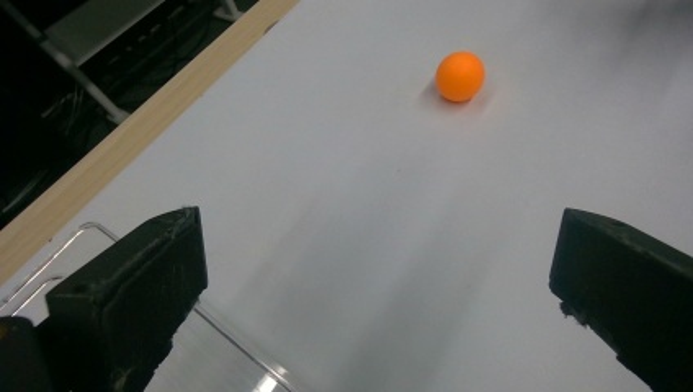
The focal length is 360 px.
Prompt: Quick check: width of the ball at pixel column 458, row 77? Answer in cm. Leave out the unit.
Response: 3.9

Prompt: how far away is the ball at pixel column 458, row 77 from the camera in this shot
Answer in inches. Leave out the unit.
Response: 11.3

